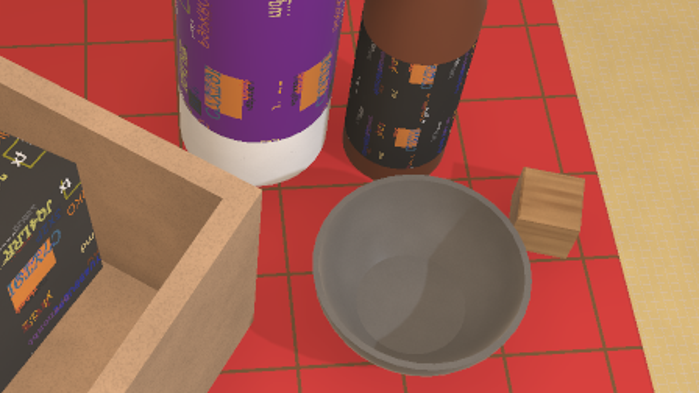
1. Between the bottle at (417,38) and the point at (233,50), what's the distance?
approx. 7.9 cm
2. Depth reading at the cube at (548,211)?
approx. 59.4 cm
3. Does the point at (618,173) or the bowl at (420,275) sit farther from the camera?
the point at (618,173)
4. If you measured straight from the cube at (548,211) to the bowl at (420,275) with a ruler, what would you get?
approx. 6.7 cm
5. Depth check: which is nearer the camera, the bottle at (417,38) or the point at (237,173)?
the bottle at (417,38)
